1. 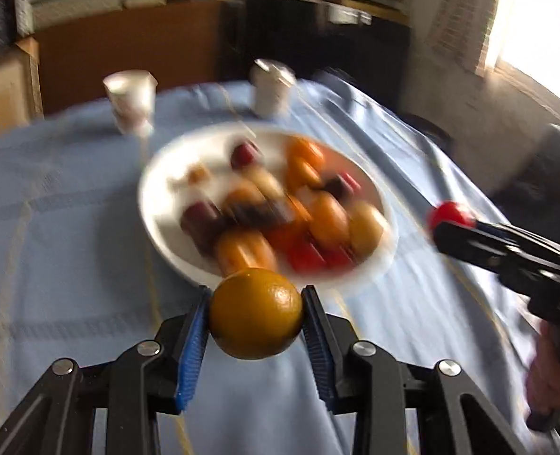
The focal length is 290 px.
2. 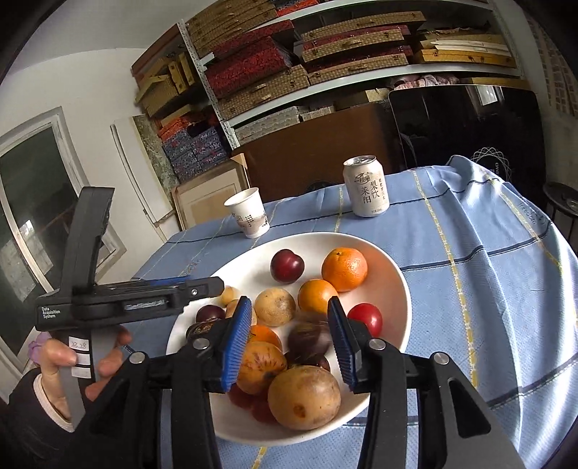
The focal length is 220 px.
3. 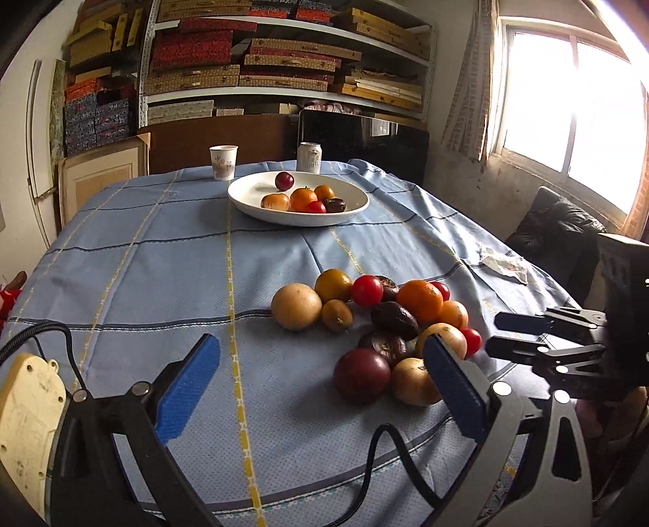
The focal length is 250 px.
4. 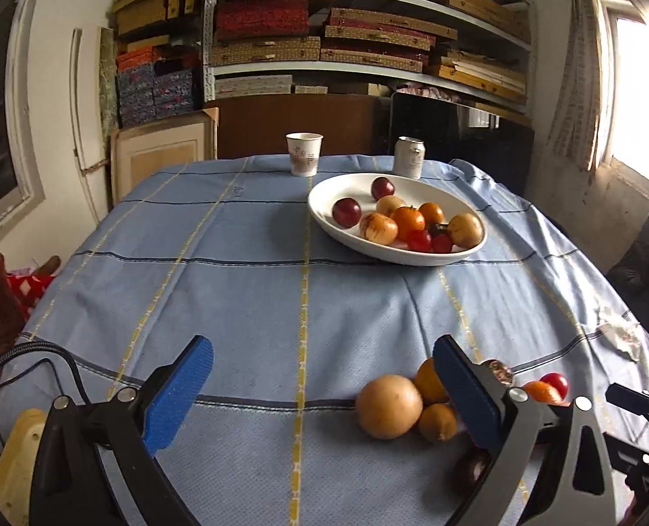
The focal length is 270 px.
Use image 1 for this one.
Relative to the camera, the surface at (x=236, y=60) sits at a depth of 42 inches.
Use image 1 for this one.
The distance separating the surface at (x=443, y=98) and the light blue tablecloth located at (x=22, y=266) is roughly 69 inches.
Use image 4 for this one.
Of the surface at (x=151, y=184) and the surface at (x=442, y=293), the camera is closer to the surface at (x=442, y=293).
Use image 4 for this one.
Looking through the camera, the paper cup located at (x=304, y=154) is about 20 inches away.
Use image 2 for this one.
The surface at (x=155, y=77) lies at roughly 39 inches from the camera.
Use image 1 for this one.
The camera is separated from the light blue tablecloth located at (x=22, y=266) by 8 inches.
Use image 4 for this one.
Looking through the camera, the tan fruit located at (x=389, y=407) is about 6 inches away.
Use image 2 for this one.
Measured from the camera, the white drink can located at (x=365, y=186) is 12 inches away.
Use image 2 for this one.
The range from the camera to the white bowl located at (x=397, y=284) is 7 inches.
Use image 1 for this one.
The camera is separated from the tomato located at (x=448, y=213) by 6 inches.
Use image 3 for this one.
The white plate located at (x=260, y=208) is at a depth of 13 inches.
